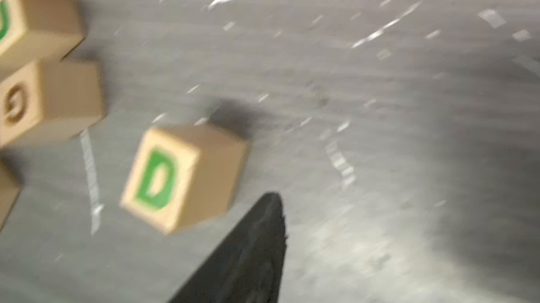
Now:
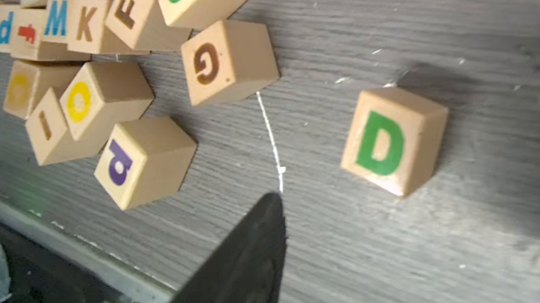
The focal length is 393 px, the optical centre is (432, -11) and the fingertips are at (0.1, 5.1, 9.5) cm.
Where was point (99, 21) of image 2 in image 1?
out of view
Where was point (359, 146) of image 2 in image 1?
[138, 182]
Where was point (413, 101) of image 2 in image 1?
[205, 136]
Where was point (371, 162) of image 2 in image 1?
[147, 197]
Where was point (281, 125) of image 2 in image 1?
[103, 164]
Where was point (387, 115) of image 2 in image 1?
[166, 151]
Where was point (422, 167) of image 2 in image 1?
[204, 200]
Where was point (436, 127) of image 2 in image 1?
[228, 161]
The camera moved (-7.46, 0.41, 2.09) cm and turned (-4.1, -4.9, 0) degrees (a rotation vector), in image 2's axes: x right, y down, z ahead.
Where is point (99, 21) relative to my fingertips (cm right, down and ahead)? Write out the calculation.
Same point in image 1: out of view, so can't triangulate
Depth: about 21.9 cm
Right of the camera: about -18.5 cm
Down from the camera: about 1.6 cm
Offset = (right, down, depth) - fingertips = (-18.5, 1.6, 21.9) - (0.1, 5.1, 9.5) = (-18.6, -3.5, 12.4) cm
Between the fingers? no
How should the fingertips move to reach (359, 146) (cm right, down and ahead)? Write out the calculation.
Same point in image 1: (138, 182)
Lens distortion: small
With the camera's turn undone = (138, 182) rotated by (4.1, 4.9, 0) degrees = (195, 139)
Shift in x = 195 - 359 = -164 px
Pixels from centre = 195 - 432 = -237 px
Depth = (focal length * move right - pixels from centre * move ahead) / shift = (393 * (-7.46) - (-237) * 2.09) / (-164) = (-2931.78 - (-495.33)) / (-164) = -2436.45 / (-164) = 14.9 cm
Right of the camera: about -2.8 cm
Down from the camera: about 5.5 cm
Offset = (right, down, depth) - fingertips = (-2.8, 5.5, 14.9) - (0.1, 5.1, 9.5) = (-2.9, 0.4, 5.4) cm
Between the fingers? no
